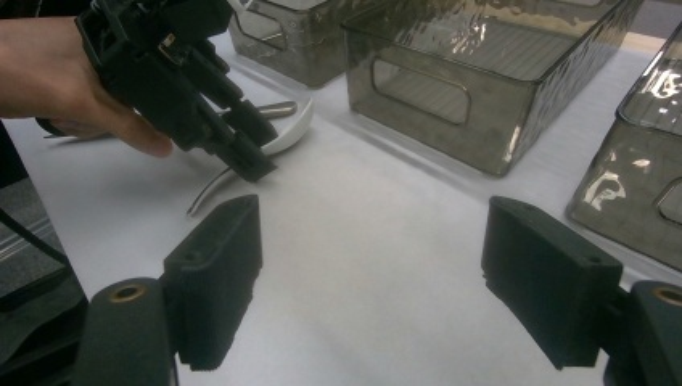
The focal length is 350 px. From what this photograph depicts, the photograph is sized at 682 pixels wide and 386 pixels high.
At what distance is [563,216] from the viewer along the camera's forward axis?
0.223 metres

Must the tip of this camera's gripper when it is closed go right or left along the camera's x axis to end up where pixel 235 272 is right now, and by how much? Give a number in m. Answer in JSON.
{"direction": "left", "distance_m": 0.032}

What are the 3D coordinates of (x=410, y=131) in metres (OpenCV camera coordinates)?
(0.056, -0.049, 0.279)

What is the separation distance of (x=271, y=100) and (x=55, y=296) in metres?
0.245

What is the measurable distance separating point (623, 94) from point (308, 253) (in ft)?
1.014

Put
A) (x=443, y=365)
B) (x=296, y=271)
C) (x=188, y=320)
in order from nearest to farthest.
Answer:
(x=188, y=320)
(x=443, y=365)
(x=296, y=271)

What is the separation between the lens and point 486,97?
21.3cm

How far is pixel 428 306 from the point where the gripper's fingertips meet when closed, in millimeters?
103

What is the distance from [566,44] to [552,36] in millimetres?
23

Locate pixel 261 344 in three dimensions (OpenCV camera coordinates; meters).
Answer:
(-0.041, 0.079, 0.182)

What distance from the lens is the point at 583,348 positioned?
0.236ft

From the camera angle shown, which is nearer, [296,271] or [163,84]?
[163,84]

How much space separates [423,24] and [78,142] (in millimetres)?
350

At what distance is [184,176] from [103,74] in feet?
0.360

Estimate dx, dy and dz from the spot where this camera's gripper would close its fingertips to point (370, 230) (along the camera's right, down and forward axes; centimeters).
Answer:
(1.1, 1.8, 11.5)

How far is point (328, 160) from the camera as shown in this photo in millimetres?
277

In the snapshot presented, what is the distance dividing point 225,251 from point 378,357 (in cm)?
13.0

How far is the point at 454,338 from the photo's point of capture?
17.7 centimetres

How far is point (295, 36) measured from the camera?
31.9 centimetres

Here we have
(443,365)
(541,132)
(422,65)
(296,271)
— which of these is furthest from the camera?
(541,132)

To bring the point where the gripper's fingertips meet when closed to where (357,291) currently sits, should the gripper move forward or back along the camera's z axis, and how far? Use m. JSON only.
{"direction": "forward", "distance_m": 0.086}

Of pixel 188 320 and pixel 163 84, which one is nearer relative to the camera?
pixel 188 320

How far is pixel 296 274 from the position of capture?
0.209 meters

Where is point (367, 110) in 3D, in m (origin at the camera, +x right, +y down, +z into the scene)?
(0.023, -0.071, 0.302)

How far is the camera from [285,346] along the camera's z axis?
18.0 cm

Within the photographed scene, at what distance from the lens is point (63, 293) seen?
0.914 feet

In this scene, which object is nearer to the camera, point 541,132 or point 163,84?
point 163,84
